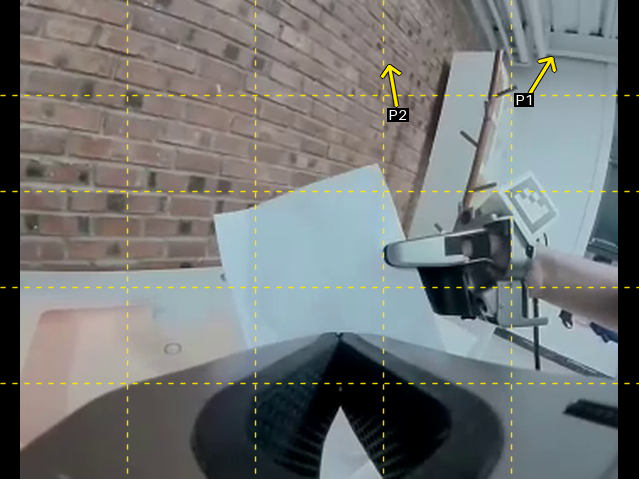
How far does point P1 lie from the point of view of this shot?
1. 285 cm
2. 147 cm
2
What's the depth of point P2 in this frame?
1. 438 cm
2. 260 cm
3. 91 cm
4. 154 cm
3
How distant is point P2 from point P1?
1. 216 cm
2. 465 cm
1
